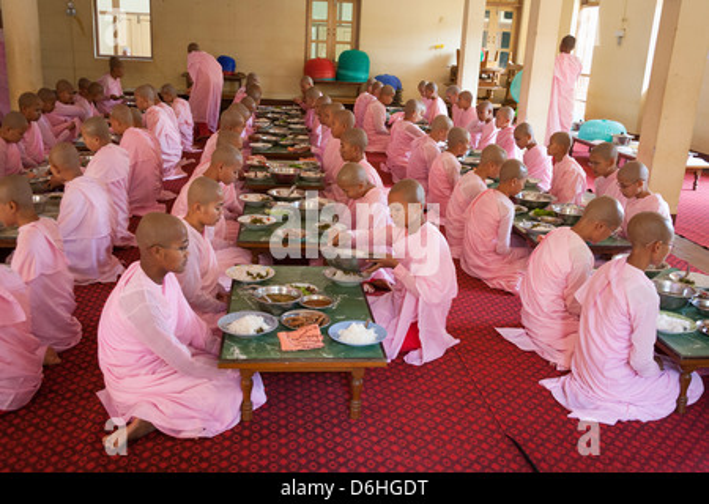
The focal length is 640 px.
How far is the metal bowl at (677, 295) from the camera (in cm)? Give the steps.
Endpoints: (656, 292), (695, 292)
Actual size: about 26.4 cm
Apparent size = 695 - 656 = 39 px
Distance = focal length * actual size / apparent size = 640 * 26.4 / 39 = 433.2 cm
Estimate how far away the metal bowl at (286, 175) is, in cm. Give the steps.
Endpoints: (270, 174), (299, 174)
Actual size: about 31.1 cm
Apparent size = 299 - 270 = 29 px
Distance = focal length * actual size / apparent size = 640 * 31.1 / 29 = 686.3 cm
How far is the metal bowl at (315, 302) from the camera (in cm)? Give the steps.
Endpoints: (299, 302), (335, 302)
Actual size: about 23.3 cm
Apparent size = 335 - 299 = 36 px
Distance = focal length * actual size / apparent size = 640 * 23.3 / 36 = 414.2 cm
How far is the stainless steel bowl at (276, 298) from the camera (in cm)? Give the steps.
Endpoints: (251, 295), (302, 294)
Actual size: about 32.0 cm
Apparent size = sqrt((302 - 251)^2 + (295 - 294)^2) = 51 px
Distance = focal length * actual size / apparent size = 640 * 32.0 / 51 = 401.6 cm
